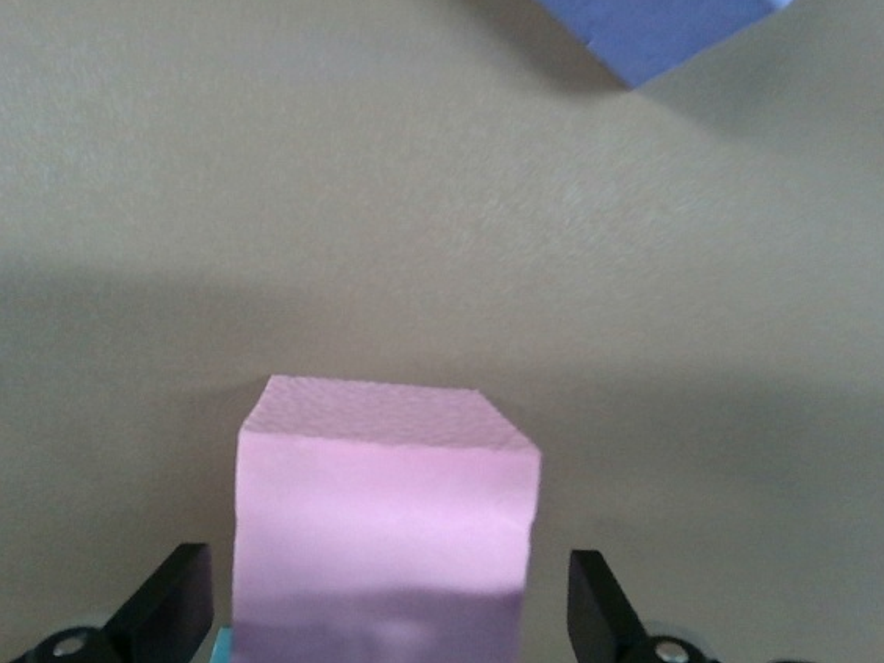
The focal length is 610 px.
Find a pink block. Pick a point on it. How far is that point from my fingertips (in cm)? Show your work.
Where the fingertips would meet: pixel (391, 579), depth ≈ 16.4 cm
Pink block: pixel (387, 496), depth ≈ 10.9 cm
Forward = object depth - fingertip depth = 10.9 - 16.4 = -5.5 cm
Right of the fingertips ≈ 0.3 cm
Down from the fingertips ≈ -3.6 cm
Distance = √(forward² + right² + down²) = √((-5.5)² + 0.3² + (-3.6)²) = 6.6 cm
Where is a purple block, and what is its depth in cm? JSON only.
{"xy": [646, 21], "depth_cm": 14.3}
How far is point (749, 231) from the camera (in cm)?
18.2
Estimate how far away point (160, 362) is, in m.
0.163
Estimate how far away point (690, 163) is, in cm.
17.7
